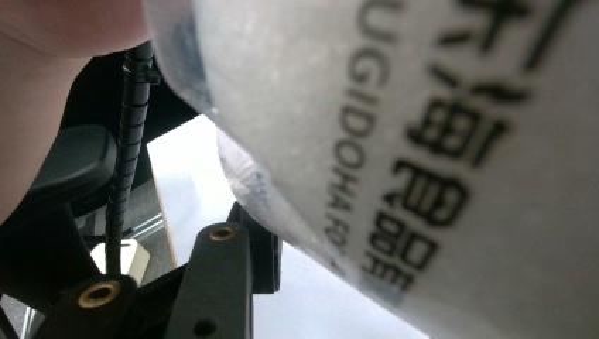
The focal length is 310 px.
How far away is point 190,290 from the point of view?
0.07 metres

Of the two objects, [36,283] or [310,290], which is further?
[36,283]

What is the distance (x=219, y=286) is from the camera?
0.222ft

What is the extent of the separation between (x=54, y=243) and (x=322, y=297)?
0.24m

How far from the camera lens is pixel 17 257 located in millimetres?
250

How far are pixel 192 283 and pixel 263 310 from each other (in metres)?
0.16

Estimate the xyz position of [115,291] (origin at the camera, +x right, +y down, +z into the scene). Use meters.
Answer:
(-0.040, 0.027, 0.067)

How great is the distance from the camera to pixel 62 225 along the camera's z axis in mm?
265

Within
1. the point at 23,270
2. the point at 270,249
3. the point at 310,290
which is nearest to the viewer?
the point at 270,249

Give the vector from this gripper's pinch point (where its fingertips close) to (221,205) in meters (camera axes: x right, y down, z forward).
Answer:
(-0.081, 0.027, 0.173)

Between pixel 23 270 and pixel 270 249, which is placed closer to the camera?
pixel 270 249

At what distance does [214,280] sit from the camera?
0.228ft

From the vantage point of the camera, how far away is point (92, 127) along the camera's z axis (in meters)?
0.27

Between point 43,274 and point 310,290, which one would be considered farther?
point 43,274

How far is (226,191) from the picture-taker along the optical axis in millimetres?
295

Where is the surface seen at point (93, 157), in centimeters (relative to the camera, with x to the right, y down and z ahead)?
(-15.8, -0.9, 23.6)

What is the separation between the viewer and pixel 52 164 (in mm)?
234

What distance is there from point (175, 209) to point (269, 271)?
0.762 ft

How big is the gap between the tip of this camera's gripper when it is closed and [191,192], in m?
0.23

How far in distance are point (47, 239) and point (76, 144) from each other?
3.44 inches

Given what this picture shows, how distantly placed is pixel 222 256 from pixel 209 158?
0.27 metres

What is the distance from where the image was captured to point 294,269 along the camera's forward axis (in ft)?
0.73

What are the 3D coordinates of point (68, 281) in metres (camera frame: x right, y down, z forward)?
(-0.224, 0.109, 0.296)

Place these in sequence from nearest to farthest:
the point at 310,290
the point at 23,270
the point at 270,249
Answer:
the point at 270,249 < the point at 310,290 < the point at 23,270
